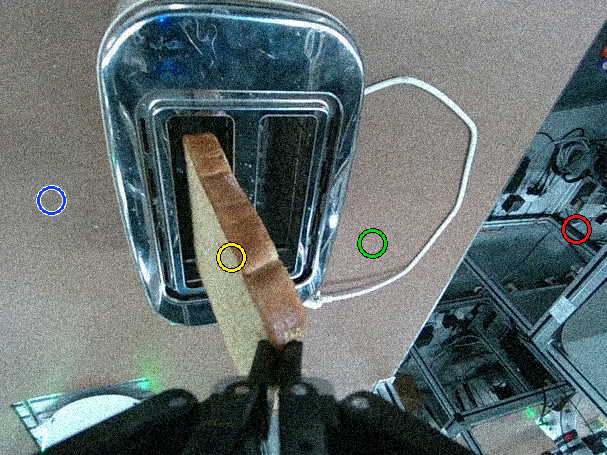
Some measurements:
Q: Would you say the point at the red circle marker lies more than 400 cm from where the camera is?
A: no
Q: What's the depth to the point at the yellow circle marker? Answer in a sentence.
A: The camera sees the point at the yellow circle marker at a depth of 16.9 cm.
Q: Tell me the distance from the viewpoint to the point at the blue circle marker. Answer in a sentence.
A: The range from the camera to the point at the blue circle marker is 38.7 cm.
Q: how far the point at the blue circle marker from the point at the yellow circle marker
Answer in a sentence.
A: Measured in 3D, the distance from the point at the blue circle marker to the point at the yellow circle marker is 32.5 cm.
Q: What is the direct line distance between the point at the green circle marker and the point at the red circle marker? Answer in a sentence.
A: The distance of the point at the green circle marker from the point at the red circle marker is about 180.0 cm.
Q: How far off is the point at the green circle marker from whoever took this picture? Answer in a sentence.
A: The estimated depth of the point at the green circle marker from the camera is 59.4 cm.
